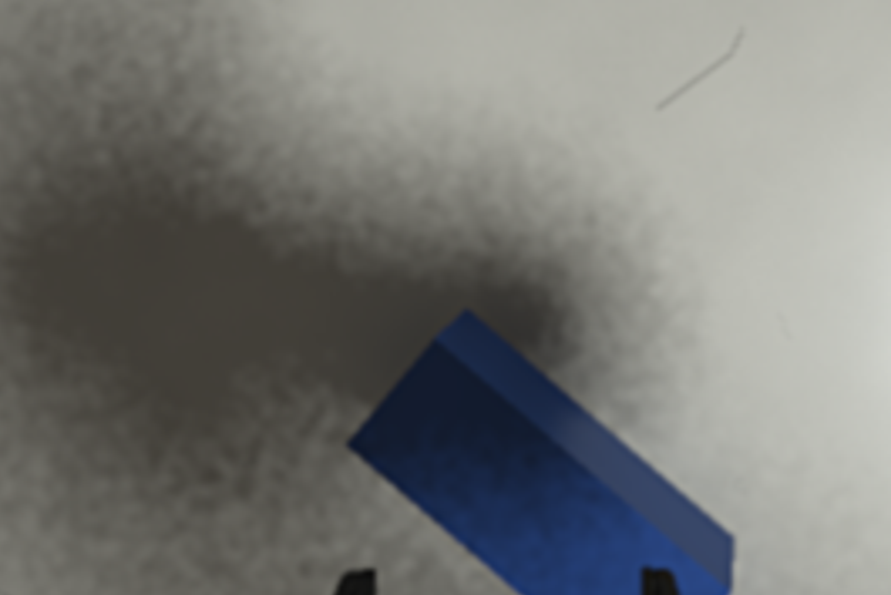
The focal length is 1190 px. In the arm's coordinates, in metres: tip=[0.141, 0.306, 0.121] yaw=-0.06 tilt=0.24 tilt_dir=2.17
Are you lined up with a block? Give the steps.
Block: at (543, 492)
Spot straight below the gripper: (561, 465)
Error right in the image ≈ -0.004 m
Error up in the image ≈ -0.005 m
Image right, in the arm's axes = (cos(yaw), sin(yaw)) = (cos(-0.06), sin(-0.06)) = (0.998, -0.060)
Image up, in the arm's axes = (-sin(yaw), cos(yaw)) = (0.060, 0.998)
Move = error right × image right + error up × image up = -0.004 × (0.998, -0.060) + (-0.005) × (0.060, 0.998) = (-0.004, -0.005) m
New position = tip + move = (0.141, 0.306) + (-0.004, -0.005) = (0.137, 0.301) m
Length of the move = √((-0.004)² + (-0.005)²) = 0.006 m
Lined up (within 0.02 m)? 0.006 < 0.02, so yes
